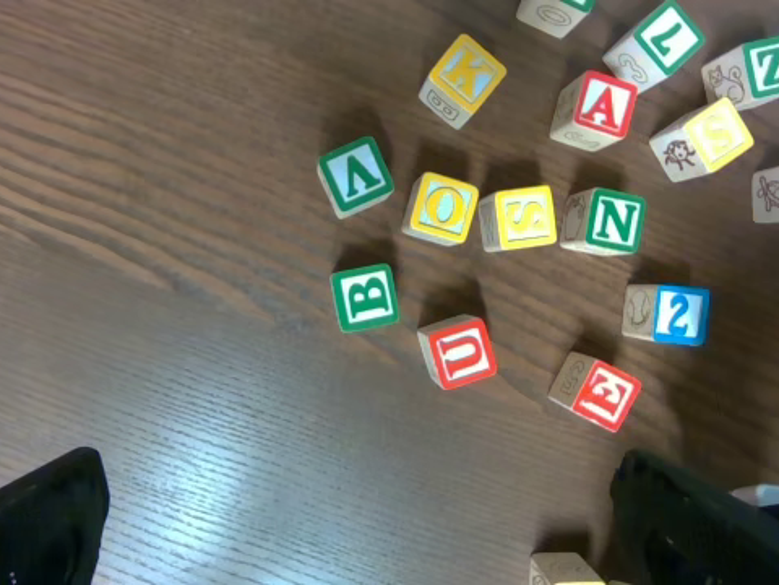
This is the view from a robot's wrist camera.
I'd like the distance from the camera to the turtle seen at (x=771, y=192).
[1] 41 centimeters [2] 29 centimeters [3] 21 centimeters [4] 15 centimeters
2
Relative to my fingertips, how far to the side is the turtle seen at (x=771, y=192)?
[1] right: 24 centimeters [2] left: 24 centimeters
1
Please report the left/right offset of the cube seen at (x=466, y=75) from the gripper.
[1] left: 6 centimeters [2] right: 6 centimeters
2
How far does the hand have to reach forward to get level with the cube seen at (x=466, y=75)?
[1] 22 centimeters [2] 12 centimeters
1
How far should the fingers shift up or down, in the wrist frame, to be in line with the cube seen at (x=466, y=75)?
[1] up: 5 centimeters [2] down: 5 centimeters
1
